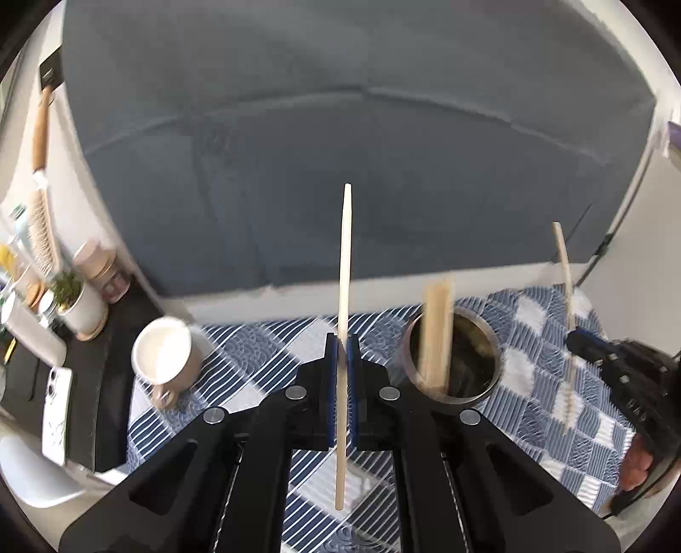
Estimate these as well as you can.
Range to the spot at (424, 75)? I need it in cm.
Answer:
21.5 cm
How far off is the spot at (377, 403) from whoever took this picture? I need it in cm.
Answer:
7.7 cm
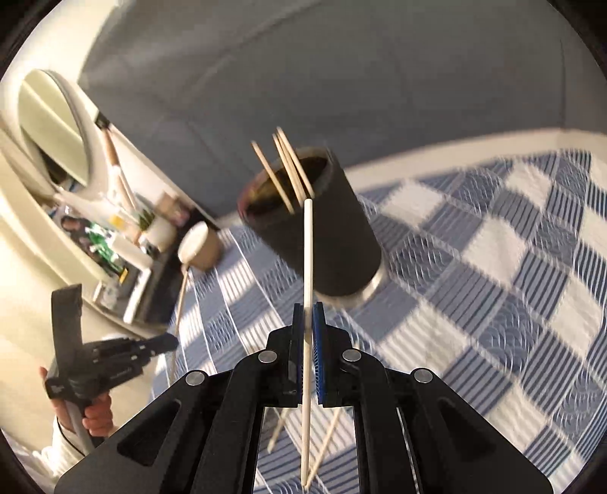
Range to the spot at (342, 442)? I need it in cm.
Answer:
18.8 cm
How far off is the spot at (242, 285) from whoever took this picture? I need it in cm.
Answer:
41.6 cm
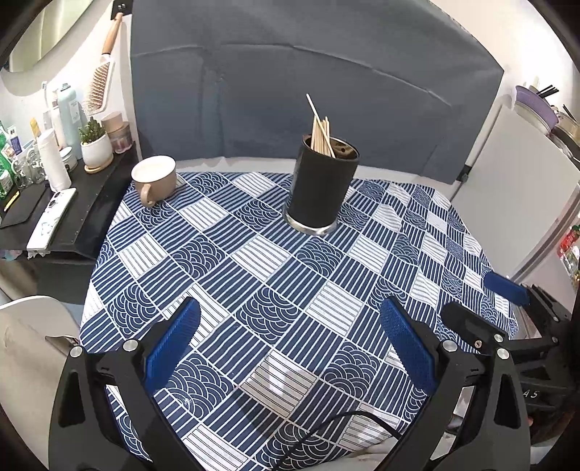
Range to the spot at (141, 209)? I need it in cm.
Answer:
39.5 cm
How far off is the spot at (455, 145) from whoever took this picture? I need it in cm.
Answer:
62.8 cm
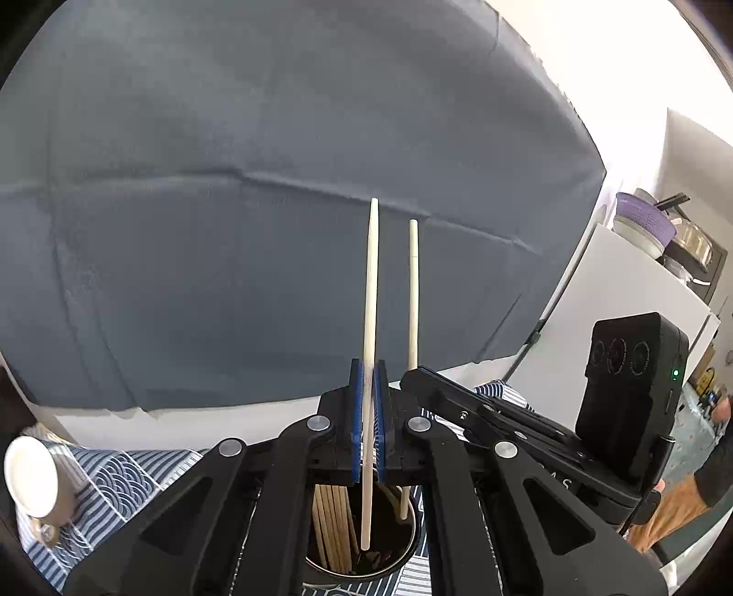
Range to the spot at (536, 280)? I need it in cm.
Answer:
56.4 cm
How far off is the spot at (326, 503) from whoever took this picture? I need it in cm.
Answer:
17.9 cm
